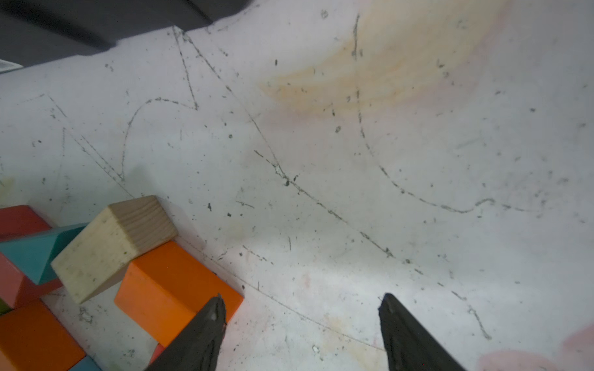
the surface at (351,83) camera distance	11 cm
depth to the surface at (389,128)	11 cm
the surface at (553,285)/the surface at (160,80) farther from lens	the surface at (160,80)
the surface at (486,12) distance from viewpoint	9 cm
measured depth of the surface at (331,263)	12 cm
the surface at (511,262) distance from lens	10 cm
